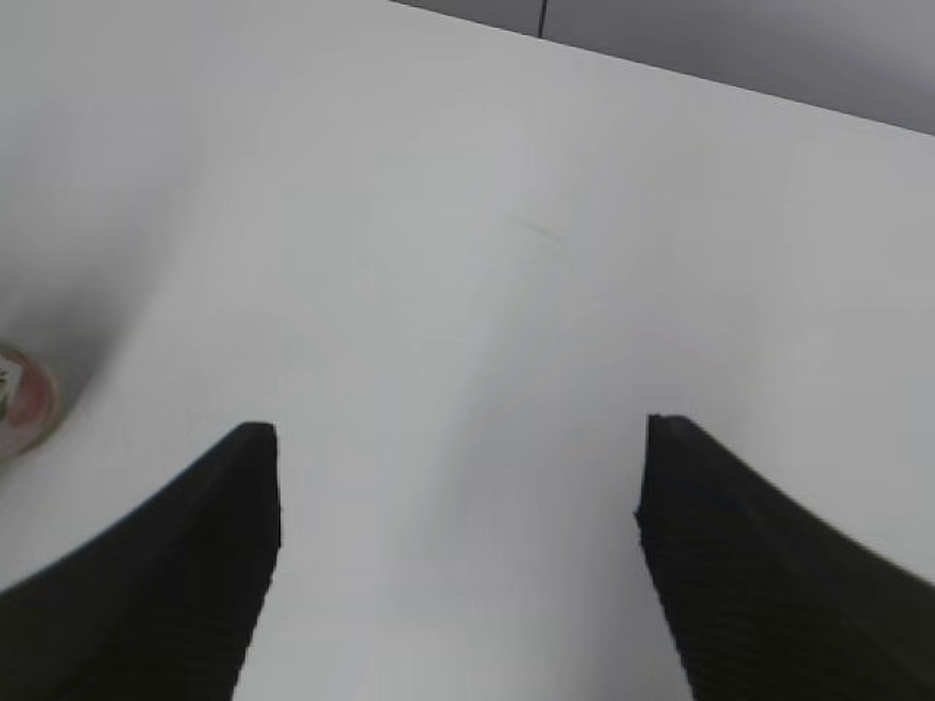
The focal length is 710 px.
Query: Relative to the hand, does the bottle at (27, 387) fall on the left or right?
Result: Left
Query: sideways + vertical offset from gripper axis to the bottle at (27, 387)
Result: 0.211 m to the left and 0.103 m down
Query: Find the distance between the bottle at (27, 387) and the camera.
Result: 0.356 m
